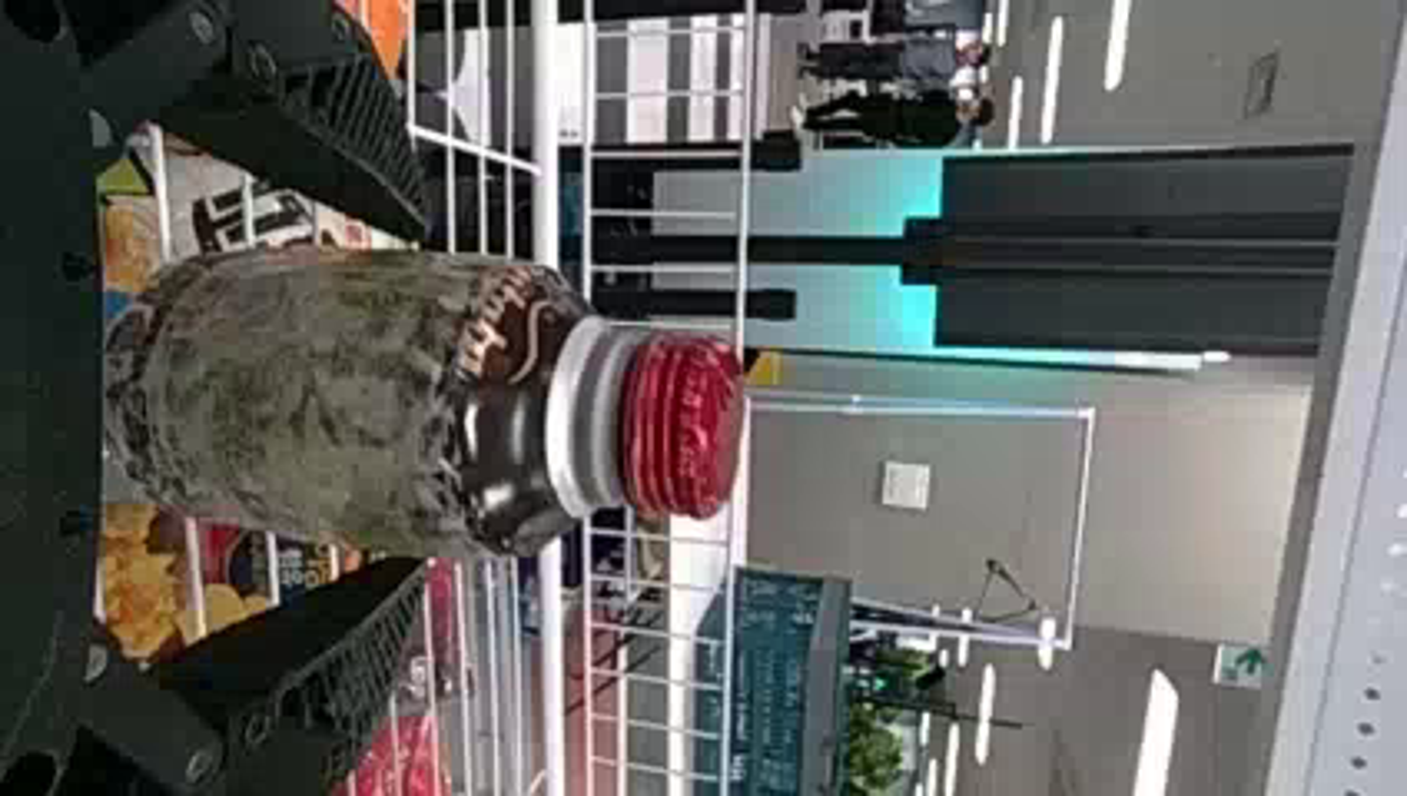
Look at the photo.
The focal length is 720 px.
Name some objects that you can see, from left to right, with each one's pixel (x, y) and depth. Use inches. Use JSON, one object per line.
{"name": "snack bag", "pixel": [141, 585], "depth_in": 13.8}
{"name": "dark display board", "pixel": [1159, 250], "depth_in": 43.5}

